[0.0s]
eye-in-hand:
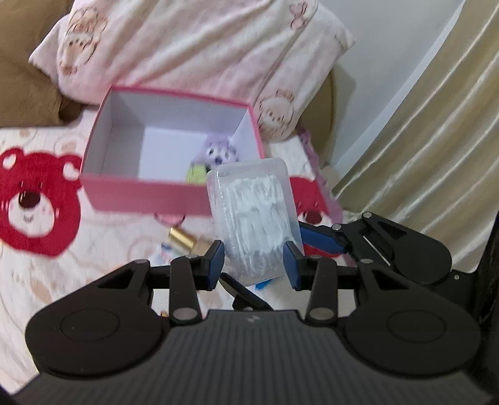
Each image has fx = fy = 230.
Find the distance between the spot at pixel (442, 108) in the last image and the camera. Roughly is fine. ~0.47 m
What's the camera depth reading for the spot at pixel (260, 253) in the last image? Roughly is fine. ~0.15 m
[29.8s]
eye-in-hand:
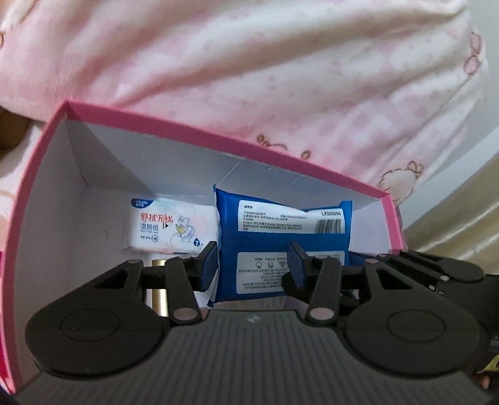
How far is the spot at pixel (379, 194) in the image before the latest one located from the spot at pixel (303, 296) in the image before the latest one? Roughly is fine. ~0.51 m
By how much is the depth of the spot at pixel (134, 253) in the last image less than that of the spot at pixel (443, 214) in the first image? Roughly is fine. 0.33 m
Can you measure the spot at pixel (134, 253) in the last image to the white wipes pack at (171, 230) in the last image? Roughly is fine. ~0.04 m
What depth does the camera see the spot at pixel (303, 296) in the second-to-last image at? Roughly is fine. ~0.38 m
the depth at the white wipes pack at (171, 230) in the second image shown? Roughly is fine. ~0.18 m
